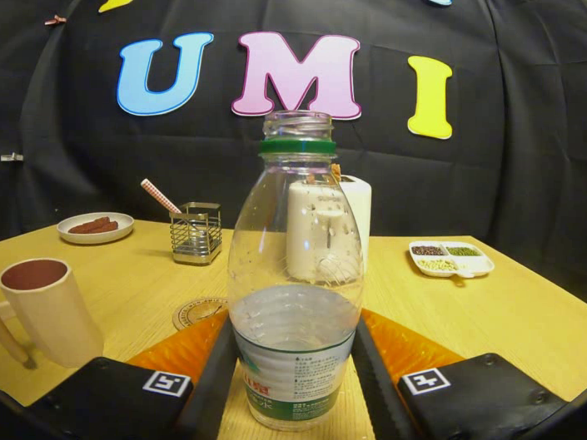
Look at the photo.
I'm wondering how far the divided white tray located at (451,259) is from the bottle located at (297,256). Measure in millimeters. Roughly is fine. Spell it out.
Four hundred thirty-nine millimetres.
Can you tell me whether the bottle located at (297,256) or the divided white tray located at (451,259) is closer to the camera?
The bottle.
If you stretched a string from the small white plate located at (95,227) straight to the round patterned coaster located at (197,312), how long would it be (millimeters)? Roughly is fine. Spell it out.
Four hundred eighty-eight millimetres.
